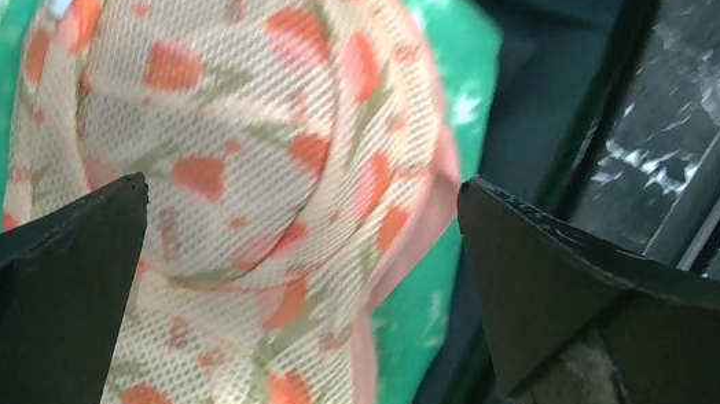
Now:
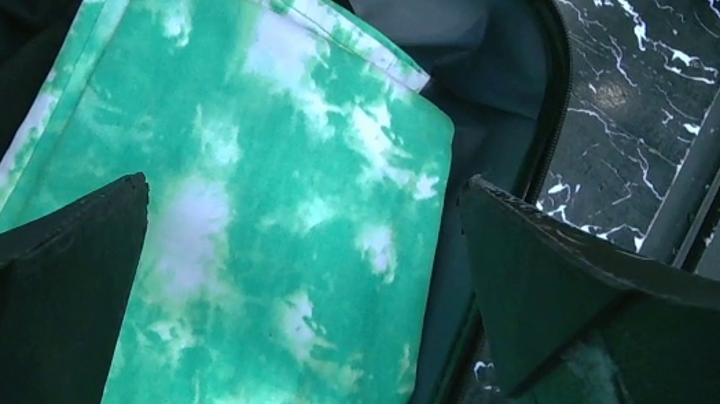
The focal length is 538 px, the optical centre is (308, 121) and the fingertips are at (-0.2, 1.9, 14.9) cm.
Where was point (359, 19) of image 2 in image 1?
out of view
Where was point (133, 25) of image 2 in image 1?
out of view
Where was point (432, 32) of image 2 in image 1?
out of view
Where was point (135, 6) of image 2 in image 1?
out of view
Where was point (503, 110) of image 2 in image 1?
[564, 18]
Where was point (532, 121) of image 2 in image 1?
[603, 35]
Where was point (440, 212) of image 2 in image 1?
[480, 140]
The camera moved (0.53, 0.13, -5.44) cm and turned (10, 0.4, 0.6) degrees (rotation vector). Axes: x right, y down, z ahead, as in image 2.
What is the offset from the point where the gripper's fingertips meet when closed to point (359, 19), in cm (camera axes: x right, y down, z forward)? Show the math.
In image 1: out of view, so can't triangulate
Depth ≈ 31.7 cm
Right of the camera = (x - centre x) × depth / focal length = (359 - 308) × 31.7 / 538 = 3.0 cm
Down from the camera = (y - centre y) × depth / focal length = (19 - 121) × 31.7 / 538 = -6.0 cm
Offset = (right, down, depth) - fingertips = (3.0, -6.0, 31.7) - (-0.2, 1.9, 14.9) = (3.2, -7.9, 16.8) cm
Between the fingers? no
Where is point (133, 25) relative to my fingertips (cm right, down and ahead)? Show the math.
In image 1: out of view, so can't triangulate
Depth ≈ 27.8 cm
Right of the camera = (x - centre x) × depth / focal length = (133 - 308) × 27.8 / 538 = -9.0 cm
Down from the camera = (y - centre y) × depth / focal length = (25 - 121) × 27.8 / 538 = -5.0 cm
Offset = (right, down, depth) - fingertips = (-9.0, -5.0, 27.8) - (-0.2, 1.9, 14.9) = (-8.8, -6.9, 12.9) cm
Between the fingers? no
